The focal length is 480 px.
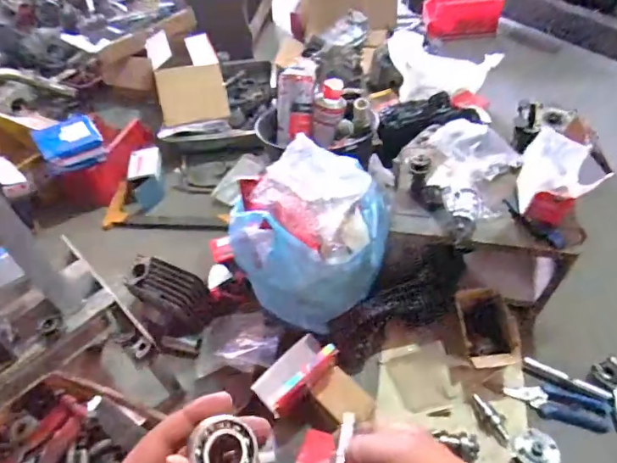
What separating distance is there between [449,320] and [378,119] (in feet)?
1.80

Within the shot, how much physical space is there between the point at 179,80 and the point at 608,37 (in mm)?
1253

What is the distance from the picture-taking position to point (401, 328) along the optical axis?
2.764ft

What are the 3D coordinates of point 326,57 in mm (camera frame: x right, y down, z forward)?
(51, -485, 1333)

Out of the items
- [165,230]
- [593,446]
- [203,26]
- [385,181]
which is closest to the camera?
[593,446]

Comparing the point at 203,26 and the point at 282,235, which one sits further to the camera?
the point at 203,26

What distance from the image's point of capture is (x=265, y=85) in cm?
146.5

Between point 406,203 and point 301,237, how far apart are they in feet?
0.75

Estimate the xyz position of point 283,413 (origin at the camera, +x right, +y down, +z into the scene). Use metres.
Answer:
(-0.037, 0.271, 0.714)

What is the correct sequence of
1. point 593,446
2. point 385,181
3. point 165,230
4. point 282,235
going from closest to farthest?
point 282,235 → point 593,446 → point 385,181 → point 165,230

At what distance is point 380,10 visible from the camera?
161.4cm

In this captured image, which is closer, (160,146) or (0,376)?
(0,376)

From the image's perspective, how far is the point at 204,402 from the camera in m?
0.29

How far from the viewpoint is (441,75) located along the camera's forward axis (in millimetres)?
1130

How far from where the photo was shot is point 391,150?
1.14m

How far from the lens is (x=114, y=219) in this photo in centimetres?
114.7

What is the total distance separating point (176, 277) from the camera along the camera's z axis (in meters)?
0.88

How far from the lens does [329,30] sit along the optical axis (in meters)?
1.61

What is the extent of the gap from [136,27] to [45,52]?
406 mm

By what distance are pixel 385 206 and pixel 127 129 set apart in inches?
27.04

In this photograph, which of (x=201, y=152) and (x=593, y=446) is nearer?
(x=593, y=446)

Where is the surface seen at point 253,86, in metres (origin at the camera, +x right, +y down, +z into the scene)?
(-0.166, -0.442, 1.458)

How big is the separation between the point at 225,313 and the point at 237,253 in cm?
23.6
